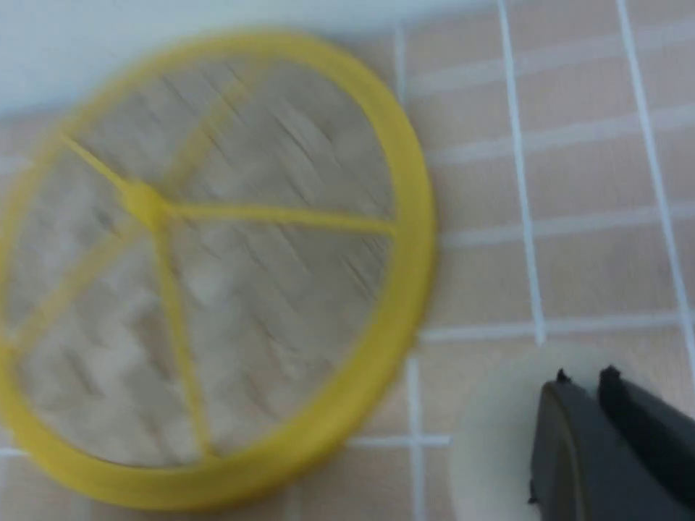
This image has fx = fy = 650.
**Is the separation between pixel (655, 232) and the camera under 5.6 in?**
No

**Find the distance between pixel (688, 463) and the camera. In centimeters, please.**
The camera is 8.8 cm from pixel (688, 463).

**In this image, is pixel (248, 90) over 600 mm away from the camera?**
No

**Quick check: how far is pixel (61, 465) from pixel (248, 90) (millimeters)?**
It comes to 185 mm.

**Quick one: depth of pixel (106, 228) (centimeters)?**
Approximately 30.2 cm.

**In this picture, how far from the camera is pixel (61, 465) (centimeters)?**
I'd estimate 25.9 cm.

